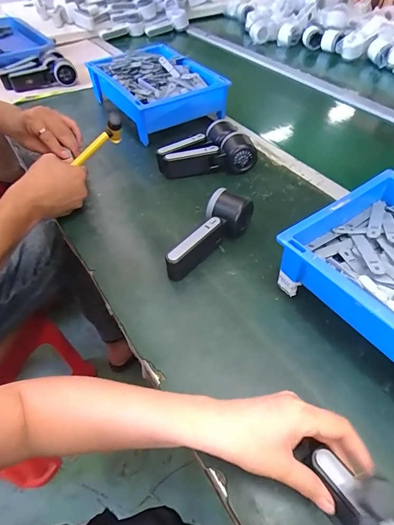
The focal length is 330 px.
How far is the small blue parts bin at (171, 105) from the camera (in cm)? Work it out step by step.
Opposite edges: (99, 103), (211, 70)
Actual size ≈ 26.6 cm
Size in pixels = sqrt((211 - 99)^2 + (103 - 70)^2) = 117 px
Distance = focal length * actual size / size in pixels = 330 * 26.6 / 117 = 75.0 cm
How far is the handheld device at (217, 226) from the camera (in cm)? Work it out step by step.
Opposite edges: (240, 196), (175, 281)
Actual size ≈ 15.3 cm
Size in pixels = sqrt((240 - 175)^2 + (281 - 196)^2) = 107 px
Distance = focal length * actual size / size in pixels = 330 * 15.3 / 107 = 47.2 cm
